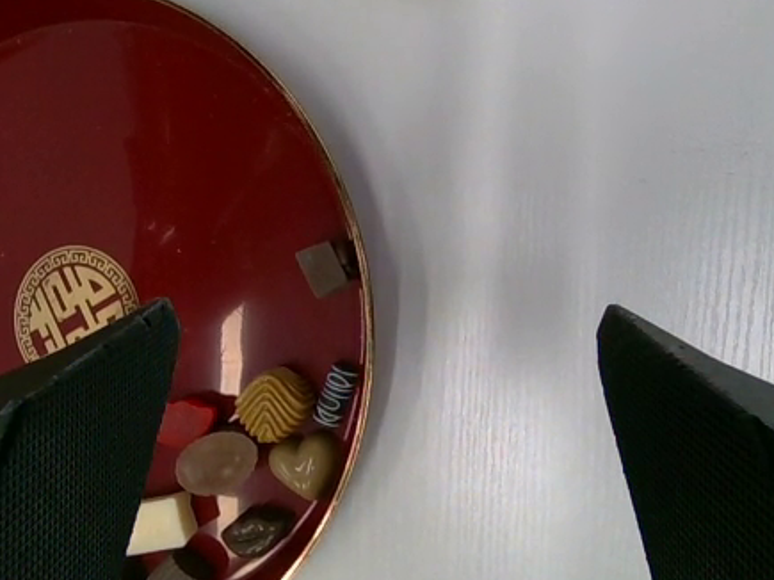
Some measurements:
### If this photo were flipped top to bottom, which half would the part of the glossy plate at (77,130) appear in, right or left?
left

### Sweeping left in the camera image, does the gripper travel toward or away from the chocolate at (262,525)?
toward

### A gripper heading camera-left to come level with the chocolate at (262,525) halts here. Which error is this, overshot or stopped short?
stopped short

